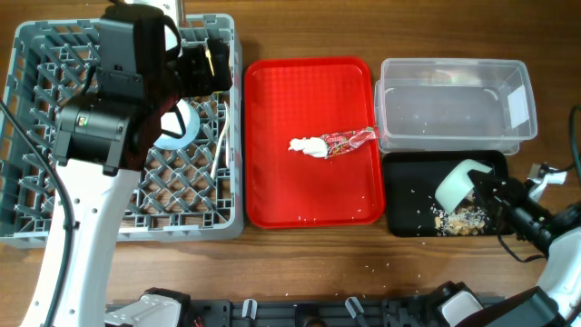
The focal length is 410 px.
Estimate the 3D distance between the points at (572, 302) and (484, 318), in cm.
9.1
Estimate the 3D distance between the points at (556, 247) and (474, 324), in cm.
19.1
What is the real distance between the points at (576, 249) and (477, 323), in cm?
17.5
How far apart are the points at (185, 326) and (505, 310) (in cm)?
50.3
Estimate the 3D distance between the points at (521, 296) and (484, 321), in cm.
4.8
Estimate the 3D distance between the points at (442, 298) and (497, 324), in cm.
29.8
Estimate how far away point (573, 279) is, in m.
0.47
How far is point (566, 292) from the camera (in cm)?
45.0
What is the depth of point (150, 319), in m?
0.57
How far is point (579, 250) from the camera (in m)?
0.51
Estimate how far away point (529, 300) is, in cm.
42.0
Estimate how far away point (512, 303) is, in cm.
44.1
